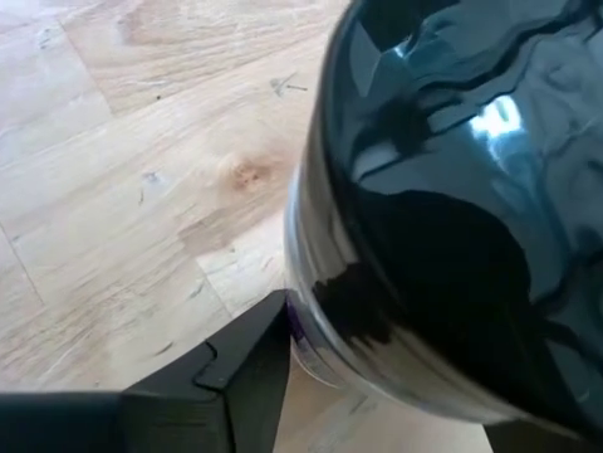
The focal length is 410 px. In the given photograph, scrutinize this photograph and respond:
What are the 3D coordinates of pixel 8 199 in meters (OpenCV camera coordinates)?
(-0.103, -0.010, 0.151)

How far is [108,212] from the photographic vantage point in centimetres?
15.2

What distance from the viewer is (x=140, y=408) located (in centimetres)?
3.9

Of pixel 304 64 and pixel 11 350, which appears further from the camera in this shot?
pixel 304 64

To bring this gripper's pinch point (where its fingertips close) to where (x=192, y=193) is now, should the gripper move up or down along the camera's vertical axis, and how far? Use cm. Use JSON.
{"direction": "up", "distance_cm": 3.3}

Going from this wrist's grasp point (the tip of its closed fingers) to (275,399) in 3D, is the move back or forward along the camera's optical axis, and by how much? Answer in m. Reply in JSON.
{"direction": "back", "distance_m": 0.022}

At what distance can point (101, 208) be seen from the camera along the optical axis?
15.2 cm

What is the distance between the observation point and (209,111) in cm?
16.7

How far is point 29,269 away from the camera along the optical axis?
0.144 meters

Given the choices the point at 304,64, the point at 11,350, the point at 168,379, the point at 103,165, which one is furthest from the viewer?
the point at 304,64

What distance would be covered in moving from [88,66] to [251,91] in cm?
6.5

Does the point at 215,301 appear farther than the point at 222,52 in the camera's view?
No

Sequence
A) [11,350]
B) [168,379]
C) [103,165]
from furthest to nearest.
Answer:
[103,165] → [11,350] → [168,379]

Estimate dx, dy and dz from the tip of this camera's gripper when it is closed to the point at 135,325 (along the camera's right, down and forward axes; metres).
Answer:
(-0.074, 0.013, 0.032)

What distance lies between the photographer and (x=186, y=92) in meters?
0.169

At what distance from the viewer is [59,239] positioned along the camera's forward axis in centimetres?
14.8

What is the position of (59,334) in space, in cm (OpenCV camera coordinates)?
(-7.9, 3.5, 13.8)

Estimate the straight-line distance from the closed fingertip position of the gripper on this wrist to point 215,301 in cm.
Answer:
6.1

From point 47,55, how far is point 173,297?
4.41 inches

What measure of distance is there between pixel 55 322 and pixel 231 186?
7.4 cm

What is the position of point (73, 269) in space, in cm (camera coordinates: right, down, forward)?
(-7.8, 1.5, 14.5)

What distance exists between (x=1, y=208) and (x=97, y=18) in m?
0.088

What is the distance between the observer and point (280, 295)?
103mm

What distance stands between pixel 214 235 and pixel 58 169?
0.062 m

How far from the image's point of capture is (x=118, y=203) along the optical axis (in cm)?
15.3

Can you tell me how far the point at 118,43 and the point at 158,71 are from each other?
21 mm

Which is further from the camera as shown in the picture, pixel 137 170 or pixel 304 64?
pixel 304 64
